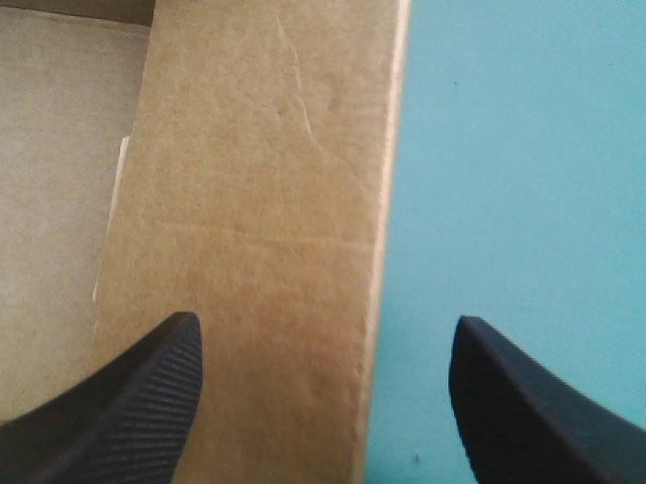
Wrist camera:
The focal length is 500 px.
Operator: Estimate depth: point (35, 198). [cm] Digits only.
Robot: 20.9
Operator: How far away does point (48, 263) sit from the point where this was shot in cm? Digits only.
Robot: 20.6
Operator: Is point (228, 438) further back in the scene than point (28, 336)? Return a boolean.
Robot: false
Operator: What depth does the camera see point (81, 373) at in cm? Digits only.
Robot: 19.9
